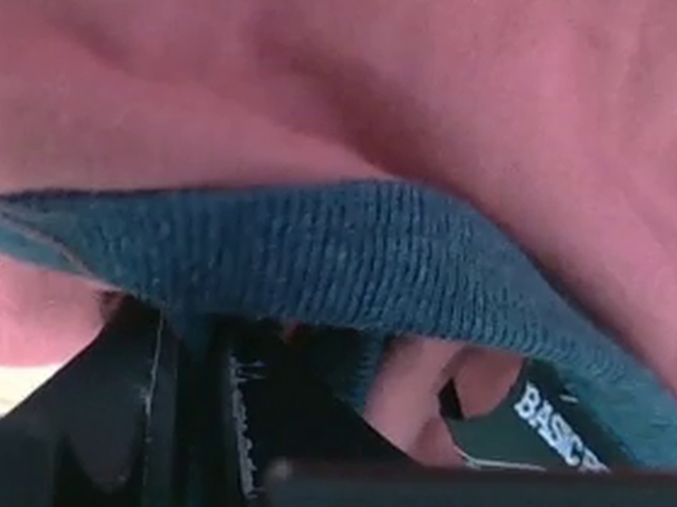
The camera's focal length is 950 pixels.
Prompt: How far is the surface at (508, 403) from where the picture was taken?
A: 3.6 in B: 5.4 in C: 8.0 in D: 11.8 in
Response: B

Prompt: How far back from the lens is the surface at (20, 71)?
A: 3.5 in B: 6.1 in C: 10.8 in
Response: A

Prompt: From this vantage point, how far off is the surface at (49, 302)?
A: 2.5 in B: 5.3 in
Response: B

